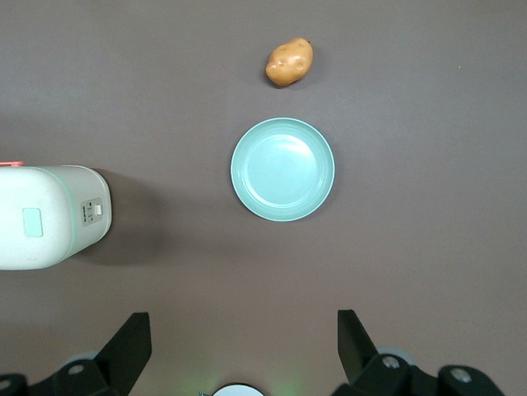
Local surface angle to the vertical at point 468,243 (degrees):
90
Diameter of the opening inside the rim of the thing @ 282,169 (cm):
18.3
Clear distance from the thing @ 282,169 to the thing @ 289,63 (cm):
5.5
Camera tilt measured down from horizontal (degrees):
82
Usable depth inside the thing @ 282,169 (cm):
1.4
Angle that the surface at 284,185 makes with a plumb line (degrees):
89
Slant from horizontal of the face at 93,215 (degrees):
87
